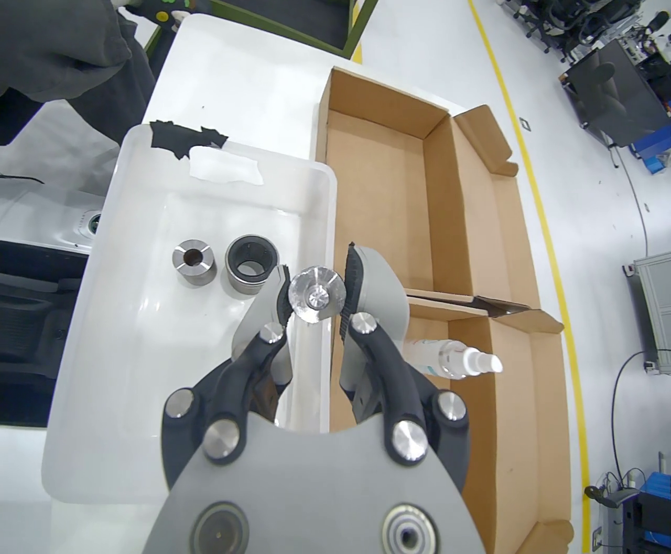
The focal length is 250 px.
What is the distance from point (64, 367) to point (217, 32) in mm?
512

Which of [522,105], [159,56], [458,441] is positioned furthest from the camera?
[522,105]

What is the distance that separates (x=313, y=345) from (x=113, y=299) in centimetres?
21.9

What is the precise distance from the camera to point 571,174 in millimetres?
2039

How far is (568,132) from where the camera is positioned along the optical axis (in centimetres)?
227.7

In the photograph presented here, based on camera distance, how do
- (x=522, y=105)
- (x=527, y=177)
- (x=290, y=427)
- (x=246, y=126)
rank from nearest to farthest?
1. (x=290, y=427)
2. (x=246, y=126)
3. (x=527, y=177)
4. (x=522, y=105)

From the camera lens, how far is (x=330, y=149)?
0.393m

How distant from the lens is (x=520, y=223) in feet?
1.657

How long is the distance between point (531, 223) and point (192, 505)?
2.117m

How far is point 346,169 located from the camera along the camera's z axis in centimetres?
39.3

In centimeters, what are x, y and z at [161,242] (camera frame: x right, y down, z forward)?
(-19.4, -3.0, 28.9)

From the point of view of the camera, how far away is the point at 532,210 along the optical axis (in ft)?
5.400

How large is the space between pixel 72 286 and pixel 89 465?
18.96 inches

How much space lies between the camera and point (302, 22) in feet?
2.389

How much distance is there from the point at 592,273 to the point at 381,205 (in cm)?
236.8

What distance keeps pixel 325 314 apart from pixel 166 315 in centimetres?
24.4

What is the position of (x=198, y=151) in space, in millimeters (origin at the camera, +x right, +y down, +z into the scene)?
(-128, -116, 244)

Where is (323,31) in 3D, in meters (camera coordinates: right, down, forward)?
(-0.011, -0.744, 0.747)

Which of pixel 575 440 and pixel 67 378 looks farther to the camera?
pixel 575 440

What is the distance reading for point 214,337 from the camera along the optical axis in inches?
11.14

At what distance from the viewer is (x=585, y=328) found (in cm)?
155.3

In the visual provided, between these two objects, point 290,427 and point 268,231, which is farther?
point 268,231

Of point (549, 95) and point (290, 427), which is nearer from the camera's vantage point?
point (290, 427)
